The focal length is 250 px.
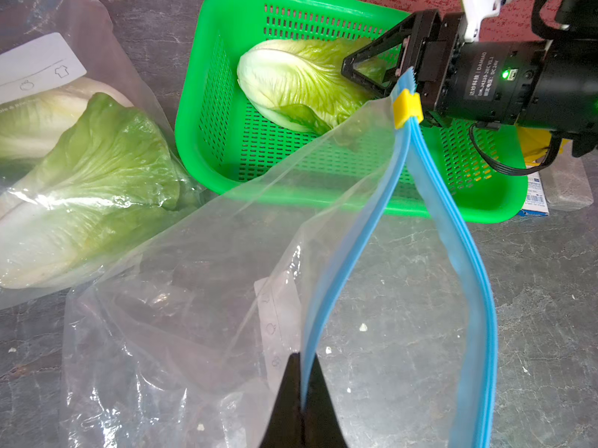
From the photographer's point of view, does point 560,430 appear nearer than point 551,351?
Yes

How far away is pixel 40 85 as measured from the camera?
20.5 centimetres

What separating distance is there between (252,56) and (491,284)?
0.41 metres

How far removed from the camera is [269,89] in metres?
0.30

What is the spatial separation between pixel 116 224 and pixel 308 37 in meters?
0.32

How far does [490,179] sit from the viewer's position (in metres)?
0.30

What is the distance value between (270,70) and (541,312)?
18.32 inches

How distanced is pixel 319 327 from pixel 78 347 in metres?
0.28

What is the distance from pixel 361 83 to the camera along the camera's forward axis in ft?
0.82

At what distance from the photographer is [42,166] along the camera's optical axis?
0.20 meters

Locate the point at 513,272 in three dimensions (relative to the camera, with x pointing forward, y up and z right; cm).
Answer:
(35.5, -6.5, 30.7)

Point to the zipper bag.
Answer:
[219,271]

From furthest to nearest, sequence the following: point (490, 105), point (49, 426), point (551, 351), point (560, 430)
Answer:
point (551, 351), point (560, 430), point (49, 426), point (490, 105)

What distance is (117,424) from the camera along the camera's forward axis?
8.99 inches

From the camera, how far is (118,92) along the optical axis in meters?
0.24

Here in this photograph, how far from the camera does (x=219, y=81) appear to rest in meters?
0.30

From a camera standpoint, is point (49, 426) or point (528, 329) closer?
point (49, 426)

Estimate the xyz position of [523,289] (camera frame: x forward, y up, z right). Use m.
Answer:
(0.349, -0.086, 0.315)
